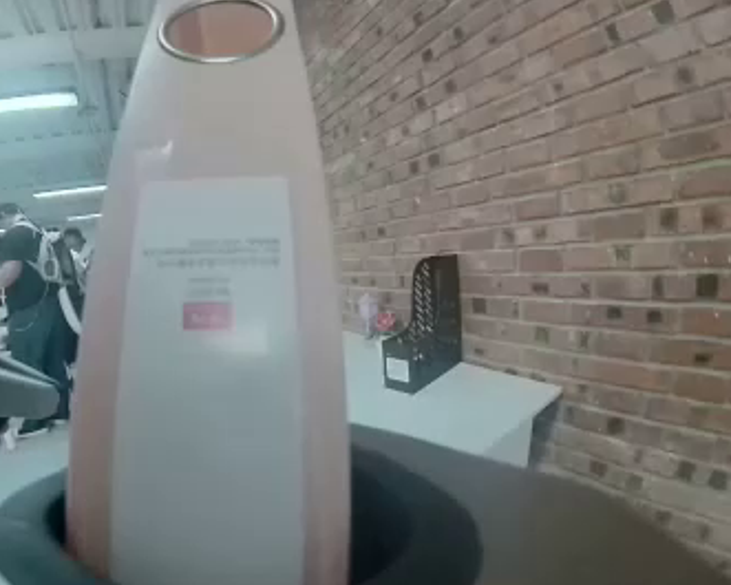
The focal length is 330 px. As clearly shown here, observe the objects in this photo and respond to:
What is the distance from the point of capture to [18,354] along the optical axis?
1533mm

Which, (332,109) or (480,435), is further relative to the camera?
(332,109)

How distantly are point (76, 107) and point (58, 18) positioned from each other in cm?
71.7

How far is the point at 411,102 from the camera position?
37.71 inches

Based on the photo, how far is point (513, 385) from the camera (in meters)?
0.84

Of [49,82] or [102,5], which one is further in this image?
[49,82]

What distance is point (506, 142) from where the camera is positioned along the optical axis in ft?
2.57

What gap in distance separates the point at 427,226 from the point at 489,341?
370mm

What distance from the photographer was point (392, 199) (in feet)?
3.72

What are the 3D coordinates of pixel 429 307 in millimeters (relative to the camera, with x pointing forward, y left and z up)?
(951, -173, -42)

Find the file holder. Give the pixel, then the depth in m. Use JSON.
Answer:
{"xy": [422, 327], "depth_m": 0.971}

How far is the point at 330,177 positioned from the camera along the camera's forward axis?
1.37 metres

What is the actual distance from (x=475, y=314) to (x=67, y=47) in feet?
9.02

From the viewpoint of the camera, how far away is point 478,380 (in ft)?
2.94

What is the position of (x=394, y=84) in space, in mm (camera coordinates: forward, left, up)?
(984, -129, 646)

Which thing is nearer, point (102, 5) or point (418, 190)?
point (418, 190)

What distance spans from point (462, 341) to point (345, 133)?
84.8cm

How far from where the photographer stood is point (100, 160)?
3115mm
